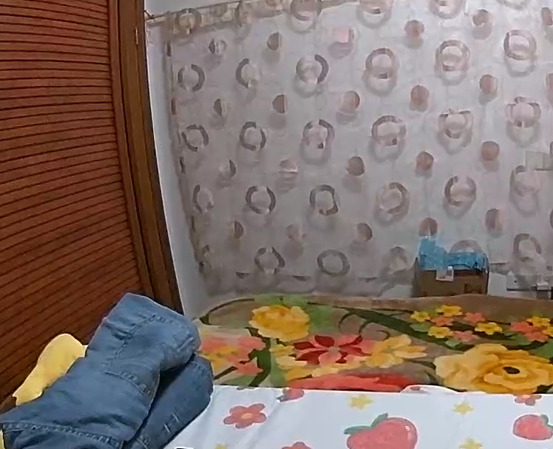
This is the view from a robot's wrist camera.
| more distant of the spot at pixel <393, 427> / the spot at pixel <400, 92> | The spot at pixel <400, 92>. |
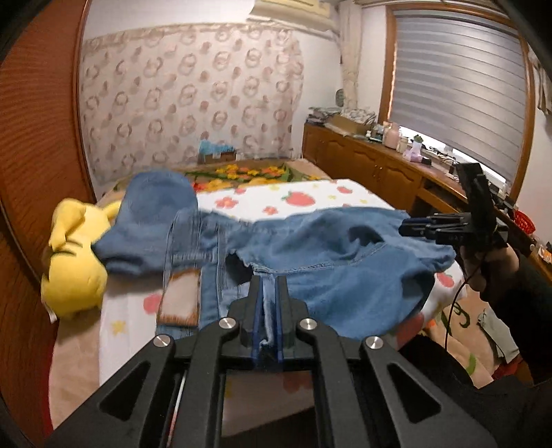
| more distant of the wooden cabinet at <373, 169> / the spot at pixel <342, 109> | The spot at pixel <342, 109>. |
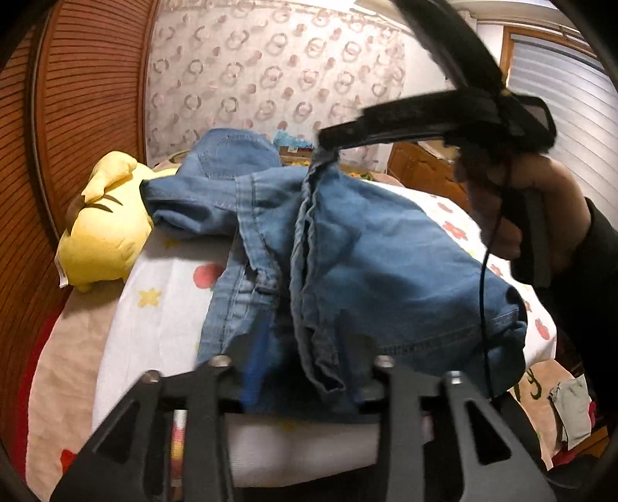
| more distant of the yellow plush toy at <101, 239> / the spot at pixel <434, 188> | The spot at pixel <434, 188>. |
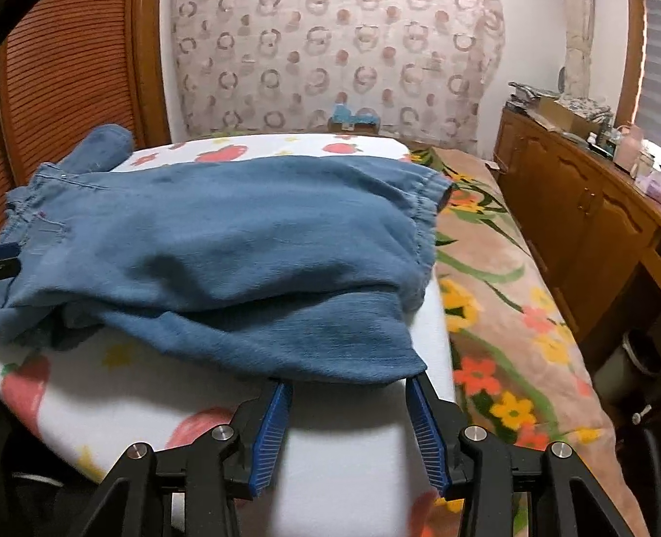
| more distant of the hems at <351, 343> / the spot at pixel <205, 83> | The spot at pixel <205, 83>. |
